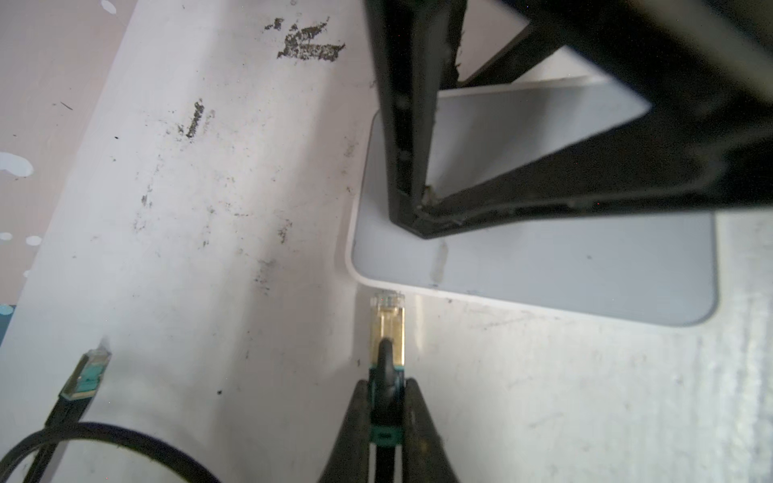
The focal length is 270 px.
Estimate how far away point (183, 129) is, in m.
0.19
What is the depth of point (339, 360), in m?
0.12
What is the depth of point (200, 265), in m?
0.16
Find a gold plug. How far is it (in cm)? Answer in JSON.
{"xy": [387, 302], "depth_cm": 9.1}
